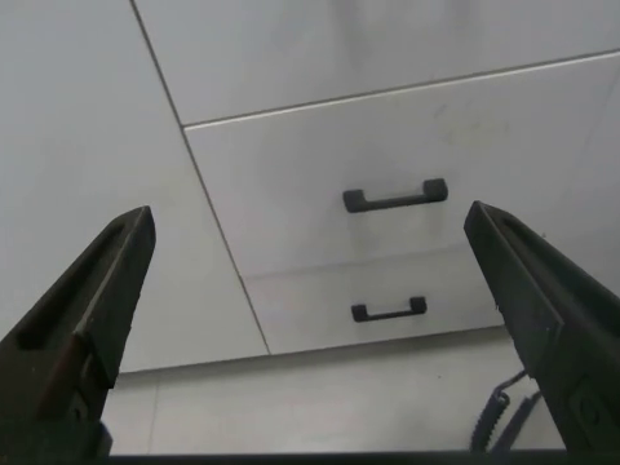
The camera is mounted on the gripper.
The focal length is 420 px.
(1) Give the depth of pixel column 306, row 30 relative to the camera. (in cm) Reply in plain English.
Solution: Roughly 30.5 centimetres from the viewpoint.
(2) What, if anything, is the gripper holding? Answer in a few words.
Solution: Nothing, it's empty
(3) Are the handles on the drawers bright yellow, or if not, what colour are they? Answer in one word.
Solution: Black
(4) Is pixel column 372, row 322 farther from the camera than the black handle located at column 394, row 198? True or false?
Solution: True
(5) camera to pixel column 516, row 398 distance pls
(in cm) Reply in plain English.
Solution: It's roughly 66.4 centimetres from the lens.
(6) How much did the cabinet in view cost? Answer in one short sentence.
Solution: I can't tell the cabinet's price from a photo.
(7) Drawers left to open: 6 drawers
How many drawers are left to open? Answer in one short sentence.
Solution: There are 6 drawers left to open.
